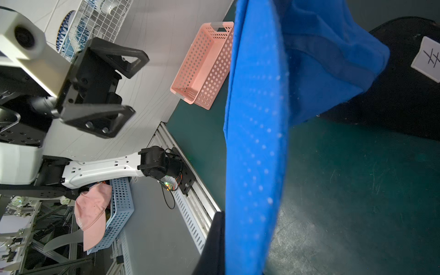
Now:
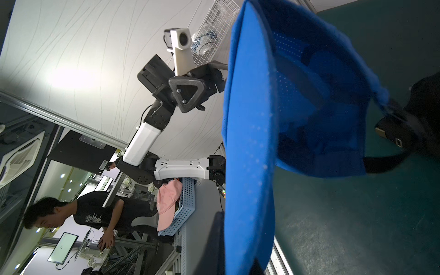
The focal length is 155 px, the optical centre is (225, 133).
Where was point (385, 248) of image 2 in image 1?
[311, 202]
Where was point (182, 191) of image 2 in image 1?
[113, 195]
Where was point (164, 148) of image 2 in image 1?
[72, 148]
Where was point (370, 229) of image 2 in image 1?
[300, 189]
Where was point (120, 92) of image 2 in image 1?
out of view
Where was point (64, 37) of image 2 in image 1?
out of view
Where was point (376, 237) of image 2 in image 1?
[305, 194]
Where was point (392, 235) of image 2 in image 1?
[315, 191]
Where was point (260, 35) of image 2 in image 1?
moved
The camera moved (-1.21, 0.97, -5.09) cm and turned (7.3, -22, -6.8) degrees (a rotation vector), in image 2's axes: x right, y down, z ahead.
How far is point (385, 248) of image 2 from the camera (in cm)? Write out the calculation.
Same point in image 1: (311, 202)
Lens distortion: small, but non-square pixels can throw off triangulation
Depth by eye ≈ 26.1 cm
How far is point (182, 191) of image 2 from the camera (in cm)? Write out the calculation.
Same point in image 1: (113, 195)
Lens distortion: small, but non-square pixels can throw off triangulation
Depth by eye ≈ 88.0 cm
